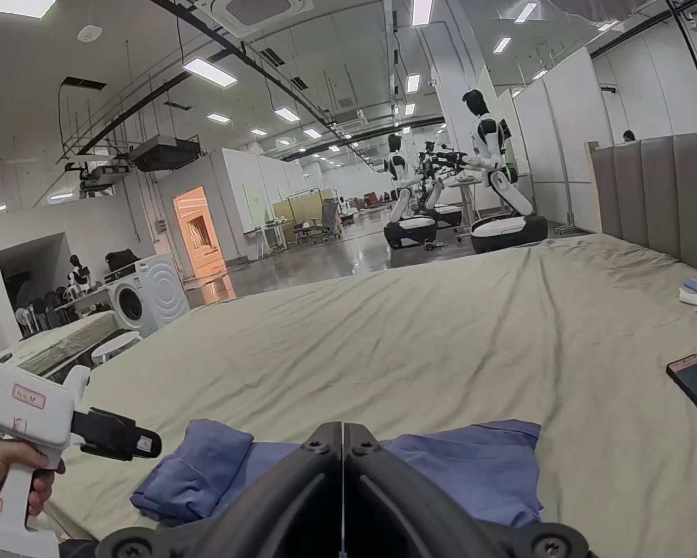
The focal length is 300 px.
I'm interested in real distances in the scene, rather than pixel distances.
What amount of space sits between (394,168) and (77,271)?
19.976 ft

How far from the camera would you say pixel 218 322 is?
105.7 cm

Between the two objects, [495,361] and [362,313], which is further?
[362,313]

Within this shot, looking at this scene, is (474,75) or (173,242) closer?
(474,75)

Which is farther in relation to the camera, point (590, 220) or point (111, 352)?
point (590, 220)

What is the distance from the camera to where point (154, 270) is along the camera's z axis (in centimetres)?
264.1

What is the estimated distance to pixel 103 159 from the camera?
16.936 feet

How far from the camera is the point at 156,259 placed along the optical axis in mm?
2683

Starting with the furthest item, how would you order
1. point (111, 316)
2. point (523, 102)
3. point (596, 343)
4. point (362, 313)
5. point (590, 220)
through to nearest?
point (523, 102) → point (590, 220) → point (111, 316) → point (362, 313) → point (596, 343)

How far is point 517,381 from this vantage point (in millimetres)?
367

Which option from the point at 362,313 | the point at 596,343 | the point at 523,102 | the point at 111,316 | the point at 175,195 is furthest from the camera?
the point at 175,195

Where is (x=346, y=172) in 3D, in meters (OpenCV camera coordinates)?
(-0.045, -2.823, 7.737)

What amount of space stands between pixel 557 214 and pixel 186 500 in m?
4.261

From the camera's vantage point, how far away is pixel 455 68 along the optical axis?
5057mm

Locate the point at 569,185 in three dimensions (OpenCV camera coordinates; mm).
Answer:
(2498, -1103, 2749)

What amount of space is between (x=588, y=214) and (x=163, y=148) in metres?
7.849

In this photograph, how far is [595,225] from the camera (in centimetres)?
241.3

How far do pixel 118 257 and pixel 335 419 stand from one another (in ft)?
10.677

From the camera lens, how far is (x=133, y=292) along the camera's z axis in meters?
2.501

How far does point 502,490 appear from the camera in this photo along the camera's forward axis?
0.198 metres

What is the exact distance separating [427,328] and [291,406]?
1.046ft

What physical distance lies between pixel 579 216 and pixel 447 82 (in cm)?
422.1

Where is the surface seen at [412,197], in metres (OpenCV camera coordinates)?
(0.934, -1.187, 4.254)
